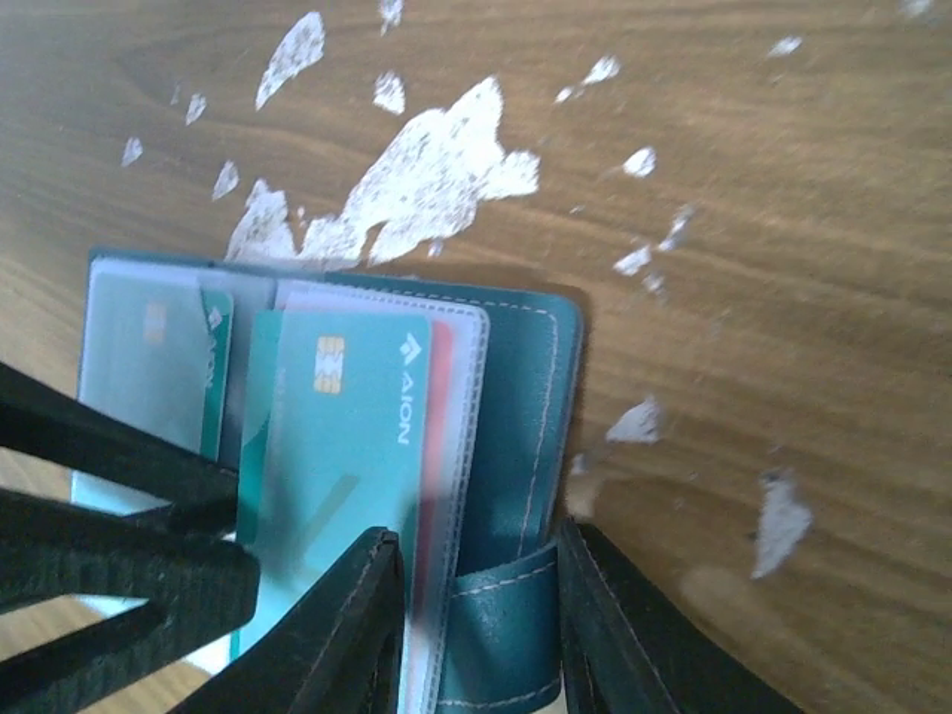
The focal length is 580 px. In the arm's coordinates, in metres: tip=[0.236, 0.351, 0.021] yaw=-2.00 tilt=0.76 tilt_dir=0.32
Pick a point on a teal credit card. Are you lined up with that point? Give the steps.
Teal credit card: pixel (335, 400)
Going straight down, the gripper lands at: (481, 559)
Offset right in the image ≈ -0.029 m
Offset up in the image ≈ 0.026 m
Image right, in the arm's axes = (cos(yaw), sin(yaw)) = (cos(-2.00), sin(-2.00)) = (-0.416, -0.909)
Image up, in the arm's axes = (-sin(yaw), cos(yaw)) = (0.909, -0.416)
Move = offset right × image right + offset up × image up = -0.029 × (-0.416, -0.909) + 0.026 × (0.909, -0.416) = (0.036, 0.016) m
New position = tip + move = (0.236, 0.351) + (0.036, 0.016) = (0.272, 0.367) m
Length of the move = √(0.036² + 0.016²) = 0.039 m
Lined up (within 0.02 m)? 0.039 ≥ 0.02, so no
